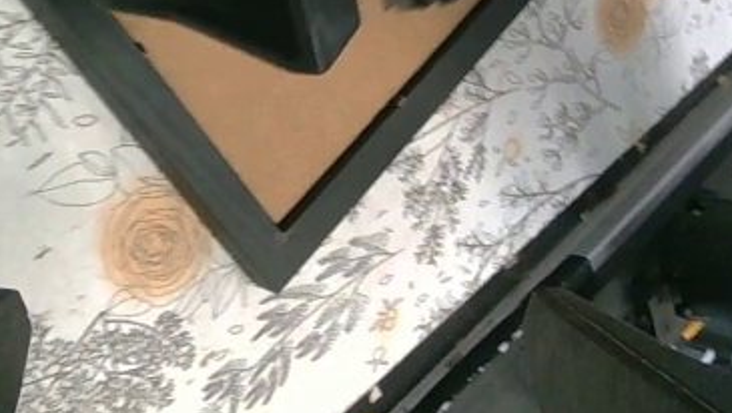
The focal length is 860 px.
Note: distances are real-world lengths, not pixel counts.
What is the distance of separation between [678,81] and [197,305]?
29.4 cm

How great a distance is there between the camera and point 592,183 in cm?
43.2

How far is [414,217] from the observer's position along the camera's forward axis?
355 mm

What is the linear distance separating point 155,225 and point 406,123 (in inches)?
4.02

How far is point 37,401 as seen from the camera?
0.860 ft

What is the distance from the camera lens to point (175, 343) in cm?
29.1

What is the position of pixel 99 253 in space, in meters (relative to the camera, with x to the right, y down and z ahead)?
(-0.085, 0.015, 0.269)

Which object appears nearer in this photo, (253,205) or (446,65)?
(253,205)

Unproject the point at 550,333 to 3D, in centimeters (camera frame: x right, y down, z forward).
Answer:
(2.9, 2.0, 14.1)

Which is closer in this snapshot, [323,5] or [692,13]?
[323,5]

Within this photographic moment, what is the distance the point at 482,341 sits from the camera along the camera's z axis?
1.296 ft

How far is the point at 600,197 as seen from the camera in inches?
17.29

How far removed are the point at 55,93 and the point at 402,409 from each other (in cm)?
19.9

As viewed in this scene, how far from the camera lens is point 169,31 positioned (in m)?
0.26

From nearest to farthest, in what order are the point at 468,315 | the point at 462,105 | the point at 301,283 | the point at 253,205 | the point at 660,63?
the point at 253,205 → the point at 301,283 → the point at 462,105 → the point at 468,315 → the point at 660,63

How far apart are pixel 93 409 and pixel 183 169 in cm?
8.4

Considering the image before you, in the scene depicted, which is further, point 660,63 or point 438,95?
point 660,63

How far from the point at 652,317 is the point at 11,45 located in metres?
0.34

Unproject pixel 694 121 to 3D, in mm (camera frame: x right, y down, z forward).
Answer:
(175, -46, 477)

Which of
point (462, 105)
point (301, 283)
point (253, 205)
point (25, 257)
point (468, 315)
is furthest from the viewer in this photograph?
point (468, 315)

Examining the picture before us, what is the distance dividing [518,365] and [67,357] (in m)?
0.22

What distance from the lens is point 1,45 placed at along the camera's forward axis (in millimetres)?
240

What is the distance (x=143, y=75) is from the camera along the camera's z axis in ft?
0.84
